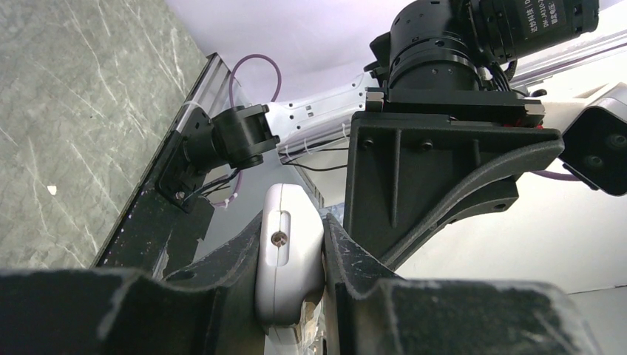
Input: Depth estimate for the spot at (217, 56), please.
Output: 27.2 in
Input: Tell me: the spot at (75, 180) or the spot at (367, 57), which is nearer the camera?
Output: the spot at (75, 180)
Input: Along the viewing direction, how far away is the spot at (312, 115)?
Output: 18.9 in
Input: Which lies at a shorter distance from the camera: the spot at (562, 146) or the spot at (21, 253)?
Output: the spot at (562, 146)
